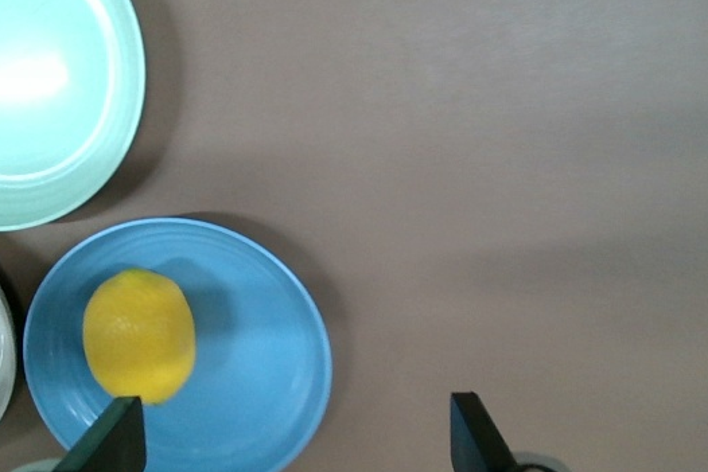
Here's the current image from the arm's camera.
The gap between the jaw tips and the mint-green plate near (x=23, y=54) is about 271 millimetres.
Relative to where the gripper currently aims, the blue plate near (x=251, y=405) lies 43 millimetres left and 92 millimetres down.
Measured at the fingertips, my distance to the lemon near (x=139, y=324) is 154 millimetres.
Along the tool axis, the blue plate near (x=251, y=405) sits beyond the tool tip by 178 millimetres.
